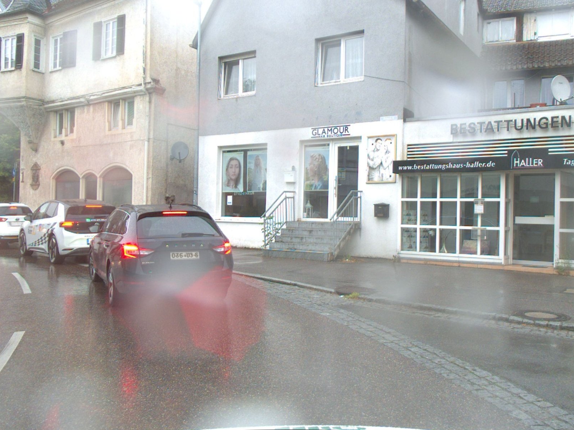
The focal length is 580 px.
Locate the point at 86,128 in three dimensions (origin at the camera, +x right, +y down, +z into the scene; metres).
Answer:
(-8.45, -3.49, 24.39)

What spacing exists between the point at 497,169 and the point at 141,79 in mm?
13703

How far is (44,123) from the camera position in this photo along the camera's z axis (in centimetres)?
2639

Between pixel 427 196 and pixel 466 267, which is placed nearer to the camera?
pixel 466 267

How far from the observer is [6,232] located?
1857 cm

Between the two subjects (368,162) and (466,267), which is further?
(368,162)

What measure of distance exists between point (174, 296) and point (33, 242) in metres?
9.49

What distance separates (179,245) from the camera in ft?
26.7

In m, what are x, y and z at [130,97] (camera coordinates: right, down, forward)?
(-6.10, -4.35, 22.54)

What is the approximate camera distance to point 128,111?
905 inches

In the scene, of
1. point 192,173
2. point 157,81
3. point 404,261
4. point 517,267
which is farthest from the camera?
point 192,173

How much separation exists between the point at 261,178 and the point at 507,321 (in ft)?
38.8

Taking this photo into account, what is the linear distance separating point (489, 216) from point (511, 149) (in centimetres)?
169

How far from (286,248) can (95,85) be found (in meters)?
12.2

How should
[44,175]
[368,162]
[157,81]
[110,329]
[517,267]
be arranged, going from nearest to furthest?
[110,329] → [517,267] → [368,162] → [157,81] → [44,175]

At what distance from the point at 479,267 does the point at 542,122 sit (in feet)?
11.8

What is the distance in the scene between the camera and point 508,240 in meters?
13.9

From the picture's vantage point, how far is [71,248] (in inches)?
550

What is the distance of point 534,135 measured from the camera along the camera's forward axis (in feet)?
45.5

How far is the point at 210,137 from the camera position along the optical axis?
19858 millimetres

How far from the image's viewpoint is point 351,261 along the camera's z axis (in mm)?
15162

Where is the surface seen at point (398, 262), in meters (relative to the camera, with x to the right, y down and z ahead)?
(2.91, 1.18, 15.16)
